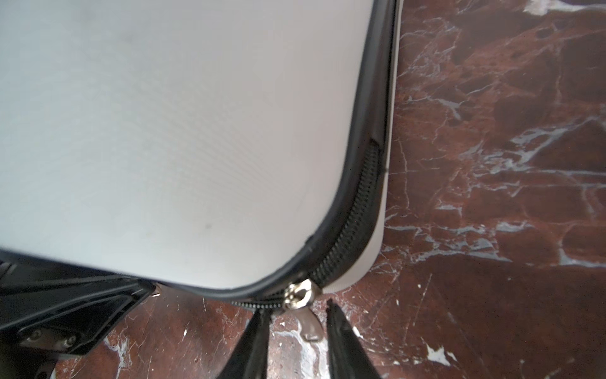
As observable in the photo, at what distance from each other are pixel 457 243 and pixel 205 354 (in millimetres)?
235

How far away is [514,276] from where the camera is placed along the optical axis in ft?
0.44

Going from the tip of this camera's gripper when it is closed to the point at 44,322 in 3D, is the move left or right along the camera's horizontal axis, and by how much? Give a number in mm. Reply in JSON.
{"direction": "left", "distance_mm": 152}

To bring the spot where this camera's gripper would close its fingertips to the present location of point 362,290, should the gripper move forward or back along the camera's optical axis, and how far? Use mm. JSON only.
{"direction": "forward", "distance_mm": 72}

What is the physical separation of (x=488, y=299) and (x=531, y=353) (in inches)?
1.08

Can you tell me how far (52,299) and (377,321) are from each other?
0.20m

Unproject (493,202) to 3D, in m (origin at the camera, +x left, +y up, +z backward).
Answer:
(-0.142, -0.007, -0.152)

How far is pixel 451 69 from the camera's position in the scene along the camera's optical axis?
8.24 inches

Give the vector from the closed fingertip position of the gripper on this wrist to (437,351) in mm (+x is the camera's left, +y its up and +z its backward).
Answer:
(-91, -44, -40)

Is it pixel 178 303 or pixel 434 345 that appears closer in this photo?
pixel 434 345

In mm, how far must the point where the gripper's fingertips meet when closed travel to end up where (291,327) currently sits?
100

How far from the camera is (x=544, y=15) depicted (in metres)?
0.19

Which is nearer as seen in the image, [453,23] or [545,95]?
[545,95]

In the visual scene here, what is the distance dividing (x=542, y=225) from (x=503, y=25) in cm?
18.6

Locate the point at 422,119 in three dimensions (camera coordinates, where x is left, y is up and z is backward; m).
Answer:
(-0.120, 0.063, -0.202)

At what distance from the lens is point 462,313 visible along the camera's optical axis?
5.37 inches

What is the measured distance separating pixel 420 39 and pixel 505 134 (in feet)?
0.47

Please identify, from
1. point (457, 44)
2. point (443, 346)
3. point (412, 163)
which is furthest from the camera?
point (457, 44)

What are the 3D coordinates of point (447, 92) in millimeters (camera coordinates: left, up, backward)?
(-144, 87, -202)

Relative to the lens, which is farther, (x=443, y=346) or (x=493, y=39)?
(x=493, y=39)

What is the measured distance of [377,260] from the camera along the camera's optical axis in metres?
0.17

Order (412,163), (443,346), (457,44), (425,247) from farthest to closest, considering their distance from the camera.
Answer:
(457,44), (412,163), (425,247), (443,346)

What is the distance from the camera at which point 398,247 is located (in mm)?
168

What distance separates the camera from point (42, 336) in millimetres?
132

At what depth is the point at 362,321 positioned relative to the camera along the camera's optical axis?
0.16m

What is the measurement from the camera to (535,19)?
19.3cm

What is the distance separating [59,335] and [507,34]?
423 millimetres
